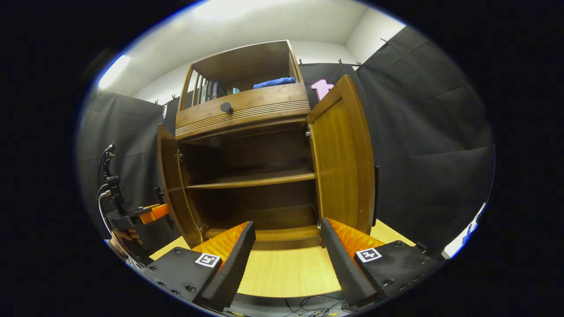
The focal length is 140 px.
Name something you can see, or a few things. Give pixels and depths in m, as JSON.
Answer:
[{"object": "blue cloth", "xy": [274, 82], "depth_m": 0.498}, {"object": "table", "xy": [282, 268], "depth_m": 0.367}, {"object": "brown wooden shoe cabinet", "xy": [240, 110], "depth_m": 0.471}]

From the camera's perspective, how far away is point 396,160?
2.470 feet

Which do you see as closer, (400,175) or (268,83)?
(268,83)

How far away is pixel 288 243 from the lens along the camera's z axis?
53.7 cm

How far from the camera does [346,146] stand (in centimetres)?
22.6

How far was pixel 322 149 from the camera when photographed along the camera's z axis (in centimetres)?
36.8

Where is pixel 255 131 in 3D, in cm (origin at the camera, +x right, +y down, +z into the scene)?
(-11.4, -14.7, 57.5)

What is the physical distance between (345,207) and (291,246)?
0.413 m

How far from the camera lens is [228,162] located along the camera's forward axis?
869 millimetres

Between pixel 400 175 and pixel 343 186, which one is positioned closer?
pixel 343 186

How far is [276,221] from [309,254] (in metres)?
0.288

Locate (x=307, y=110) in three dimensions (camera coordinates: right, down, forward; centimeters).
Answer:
(8.4, -20.0, 45.1)

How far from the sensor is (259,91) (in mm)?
467

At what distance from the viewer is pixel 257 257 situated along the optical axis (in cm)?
44.9

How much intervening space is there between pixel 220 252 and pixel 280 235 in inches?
21.44

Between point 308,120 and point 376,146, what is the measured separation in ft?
2.644

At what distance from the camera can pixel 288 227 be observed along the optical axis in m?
0.601

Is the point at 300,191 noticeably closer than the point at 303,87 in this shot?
No
